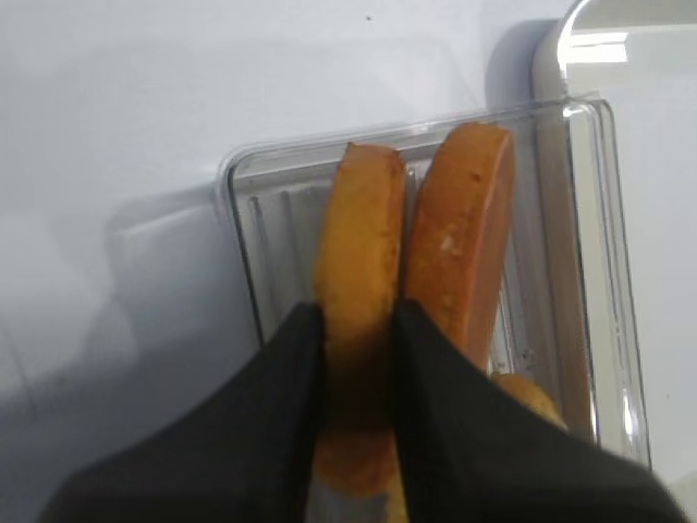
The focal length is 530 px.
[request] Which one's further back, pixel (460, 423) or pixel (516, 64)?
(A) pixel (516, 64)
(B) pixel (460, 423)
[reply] A
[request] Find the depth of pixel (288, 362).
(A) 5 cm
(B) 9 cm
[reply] B
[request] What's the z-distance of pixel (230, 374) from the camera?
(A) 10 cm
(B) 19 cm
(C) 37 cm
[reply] B
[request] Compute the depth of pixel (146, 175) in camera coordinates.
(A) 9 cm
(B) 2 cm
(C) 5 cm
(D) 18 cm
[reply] D
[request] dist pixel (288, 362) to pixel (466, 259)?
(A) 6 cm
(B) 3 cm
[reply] A
